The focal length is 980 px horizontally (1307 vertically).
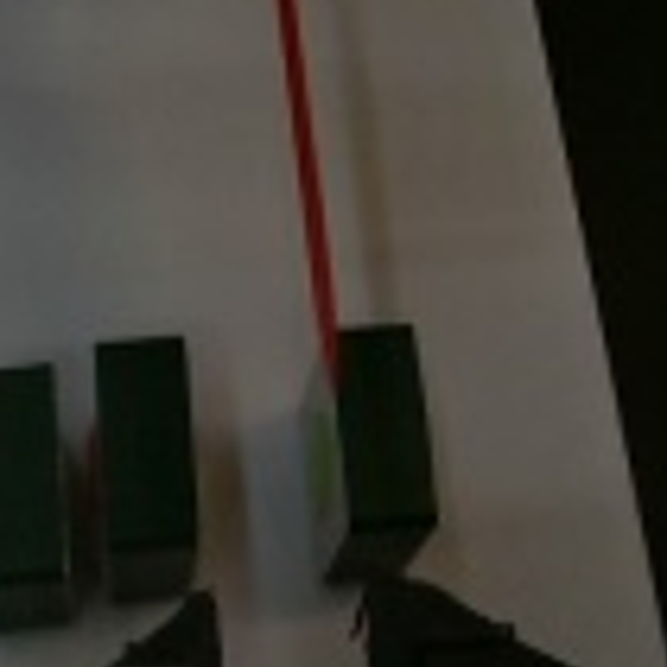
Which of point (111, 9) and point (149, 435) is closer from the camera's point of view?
point (149, 435)

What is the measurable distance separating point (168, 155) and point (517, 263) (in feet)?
0.30

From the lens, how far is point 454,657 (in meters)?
0.11

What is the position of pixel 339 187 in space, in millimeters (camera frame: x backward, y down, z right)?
(-259, -28, 1)

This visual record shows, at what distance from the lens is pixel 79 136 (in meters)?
0.25

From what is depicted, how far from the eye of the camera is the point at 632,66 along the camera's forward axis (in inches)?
11.32

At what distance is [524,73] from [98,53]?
0.12m

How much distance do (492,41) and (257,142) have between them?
7.2 centimetres

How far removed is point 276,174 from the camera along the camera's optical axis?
25.7cm

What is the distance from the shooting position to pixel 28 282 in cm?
23.5

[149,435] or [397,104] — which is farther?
[397,104]

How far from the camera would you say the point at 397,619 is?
0.410ft

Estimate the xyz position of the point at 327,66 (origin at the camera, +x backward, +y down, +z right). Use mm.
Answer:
(-270, -53, -2)

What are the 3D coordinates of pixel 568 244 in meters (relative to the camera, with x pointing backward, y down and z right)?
(-0.266, -0.017, 0.062)

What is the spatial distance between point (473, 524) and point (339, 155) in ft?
0.27

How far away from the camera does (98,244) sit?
9.50 inches

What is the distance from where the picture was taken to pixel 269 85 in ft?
0.87

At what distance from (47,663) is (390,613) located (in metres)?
0.11

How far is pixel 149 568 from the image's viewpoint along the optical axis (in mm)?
194

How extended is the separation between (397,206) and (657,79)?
0.09m
